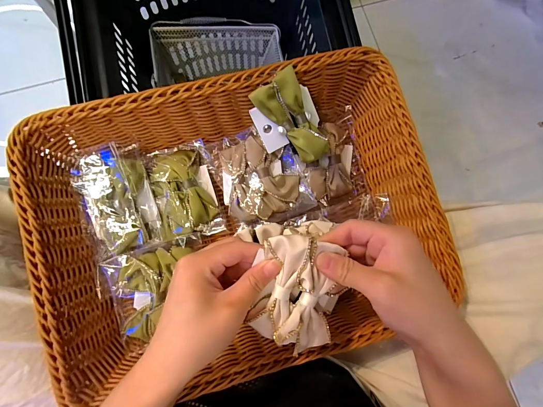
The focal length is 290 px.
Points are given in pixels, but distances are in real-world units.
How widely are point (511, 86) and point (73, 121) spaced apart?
1075 mm

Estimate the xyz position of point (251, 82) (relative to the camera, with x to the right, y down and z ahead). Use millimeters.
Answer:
(-21, -125, 298)

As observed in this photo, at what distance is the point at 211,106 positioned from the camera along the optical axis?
1.015ft

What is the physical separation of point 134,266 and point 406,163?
30.1 cm

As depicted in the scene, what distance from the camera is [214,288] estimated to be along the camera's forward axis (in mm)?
212

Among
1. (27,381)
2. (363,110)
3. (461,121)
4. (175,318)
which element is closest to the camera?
(175,318)

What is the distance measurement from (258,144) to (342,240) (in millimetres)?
150

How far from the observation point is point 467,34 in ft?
2.77

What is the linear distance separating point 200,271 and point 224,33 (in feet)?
1.87

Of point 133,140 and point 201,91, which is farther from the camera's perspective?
point 133,140

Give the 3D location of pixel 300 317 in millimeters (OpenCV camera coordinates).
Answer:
(22, 89, 225)

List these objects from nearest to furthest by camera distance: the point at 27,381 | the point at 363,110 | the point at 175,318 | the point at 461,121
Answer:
1. the point at 175,318
2. the point at 27,381
3. the point at 363,110
4. the point at 461,121

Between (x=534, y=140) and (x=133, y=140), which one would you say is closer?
(x=133, y=140)

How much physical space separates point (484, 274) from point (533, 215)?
92mm

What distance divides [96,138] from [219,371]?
273 mm

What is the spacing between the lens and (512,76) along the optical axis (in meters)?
0.83

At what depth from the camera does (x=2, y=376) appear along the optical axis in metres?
0.25

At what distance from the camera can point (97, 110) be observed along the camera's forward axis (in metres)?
0.28

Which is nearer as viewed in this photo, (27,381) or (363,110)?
(27,381)

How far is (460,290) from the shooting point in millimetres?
283

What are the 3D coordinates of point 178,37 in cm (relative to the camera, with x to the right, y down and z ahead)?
(-18.0, -32.0, 55.8)

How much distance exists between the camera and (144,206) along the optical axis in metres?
0.32

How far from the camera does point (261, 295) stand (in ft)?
0.78
